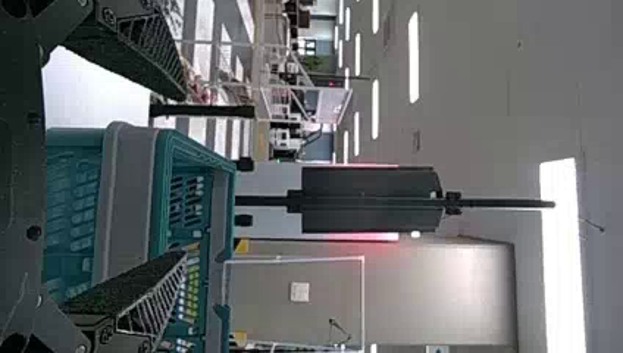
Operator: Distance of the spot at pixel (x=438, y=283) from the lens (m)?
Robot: The spot at pixel (x=438, y=283) sits about 2.239 metres away.
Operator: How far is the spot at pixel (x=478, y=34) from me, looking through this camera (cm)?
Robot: The camera is 286.7 centimetres from the spot at pixel (x=478, y=34).
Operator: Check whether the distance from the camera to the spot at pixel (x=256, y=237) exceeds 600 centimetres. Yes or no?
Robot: no
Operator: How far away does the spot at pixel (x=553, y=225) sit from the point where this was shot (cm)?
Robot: Approximately 186.3 centimetres.
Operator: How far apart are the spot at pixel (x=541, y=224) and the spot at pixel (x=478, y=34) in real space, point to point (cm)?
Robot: Somewhere around 179.8 centimetres.
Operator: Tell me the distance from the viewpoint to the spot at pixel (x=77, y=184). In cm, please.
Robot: Roughly 30.3 centimetres.
